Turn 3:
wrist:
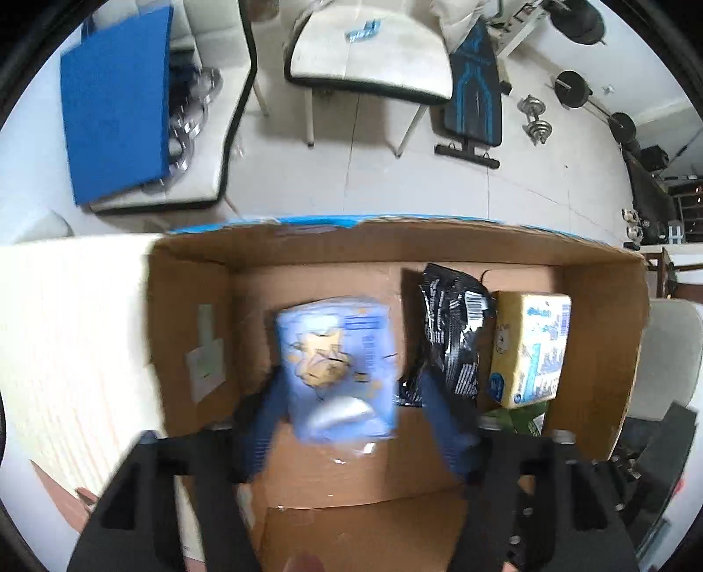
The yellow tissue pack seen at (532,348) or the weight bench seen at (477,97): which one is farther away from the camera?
The weight bench
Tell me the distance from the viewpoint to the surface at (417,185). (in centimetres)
88 centimetres
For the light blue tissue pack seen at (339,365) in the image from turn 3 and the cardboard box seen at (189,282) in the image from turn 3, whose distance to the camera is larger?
The light blue tissue pack
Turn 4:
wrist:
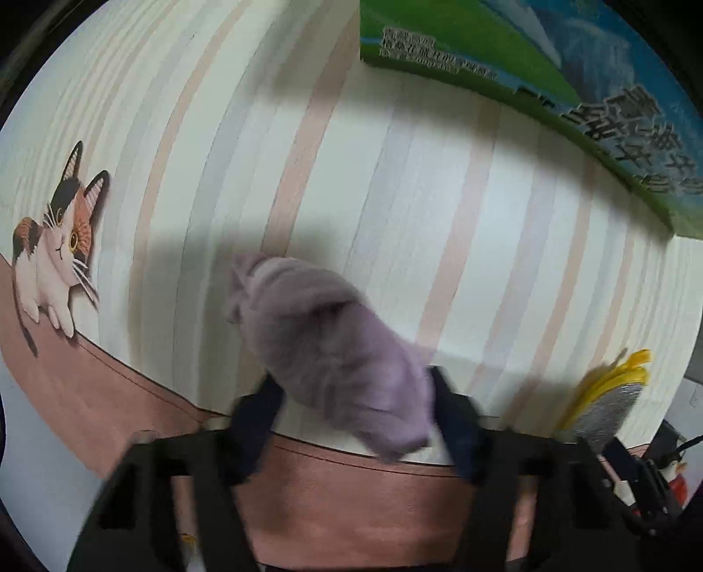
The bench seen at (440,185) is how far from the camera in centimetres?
10 centimetres
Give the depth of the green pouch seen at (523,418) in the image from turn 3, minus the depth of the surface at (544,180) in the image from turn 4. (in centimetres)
8 centimetres
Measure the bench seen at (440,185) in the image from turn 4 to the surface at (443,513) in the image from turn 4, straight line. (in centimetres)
20 centimetres
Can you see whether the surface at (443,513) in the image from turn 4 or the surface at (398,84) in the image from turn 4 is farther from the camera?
The surface at (443,513) in the image from turn 4
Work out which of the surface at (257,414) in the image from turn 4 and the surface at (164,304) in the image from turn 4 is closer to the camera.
The surface at (257,414) in the image from turn 4
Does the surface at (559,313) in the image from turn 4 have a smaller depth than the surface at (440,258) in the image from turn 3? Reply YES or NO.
YES
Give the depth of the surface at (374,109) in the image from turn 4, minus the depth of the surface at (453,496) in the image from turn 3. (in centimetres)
-11 centimetres
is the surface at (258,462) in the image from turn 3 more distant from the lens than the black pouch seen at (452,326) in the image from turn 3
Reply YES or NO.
NO
